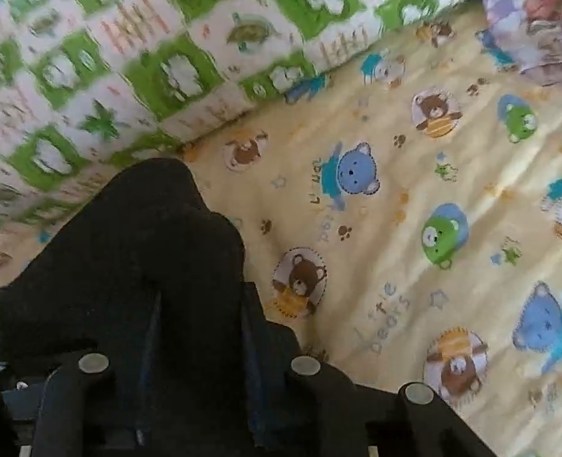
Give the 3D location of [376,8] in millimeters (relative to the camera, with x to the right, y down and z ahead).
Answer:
(59, -118, 180)

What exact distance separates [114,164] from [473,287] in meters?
0.205

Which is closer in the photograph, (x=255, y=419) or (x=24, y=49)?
(x=255, y=419)

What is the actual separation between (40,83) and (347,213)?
18.8 cm

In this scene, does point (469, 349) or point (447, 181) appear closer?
point (469, 349)

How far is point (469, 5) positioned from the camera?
19.6 cm

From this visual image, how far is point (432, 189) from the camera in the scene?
0.169 metres

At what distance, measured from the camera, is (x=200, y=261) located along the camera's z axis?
11.2cm

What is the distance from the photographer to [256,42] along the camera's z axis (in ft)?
0.594

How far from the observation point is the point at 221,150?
22.0 cm

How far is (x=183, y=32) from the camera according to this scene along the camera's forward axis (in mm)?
176

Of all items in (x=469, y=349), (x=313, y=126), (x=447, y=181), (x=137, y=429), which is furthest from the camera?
(x=313, y=126)

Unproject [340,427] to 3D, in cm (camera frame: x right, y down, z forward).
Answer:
(1.3, 3.7, 6.4)

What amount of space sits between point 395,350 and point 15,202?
9.58 inches

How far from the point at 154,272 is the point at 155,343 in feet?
0.084

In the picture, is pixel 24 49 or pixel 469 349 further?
pixel 24 49

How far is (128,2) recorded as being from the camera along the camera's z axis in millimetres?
171

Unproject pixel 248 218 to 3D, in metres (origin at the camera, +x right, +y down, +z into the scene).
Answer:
(-0.017, -0.005, 0.195)

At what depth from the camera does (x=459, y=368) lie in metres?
0.136

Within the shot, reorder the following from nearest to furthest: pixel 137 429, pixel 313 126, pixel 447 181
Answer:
1. pixel 137 429
2. pixel 447 181
3. pixel 313 126

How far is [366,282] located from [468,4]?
191 millimetres

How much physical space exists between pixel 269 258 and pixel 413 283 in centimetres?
7.0

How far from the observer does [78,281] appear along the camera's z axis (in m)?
0.109
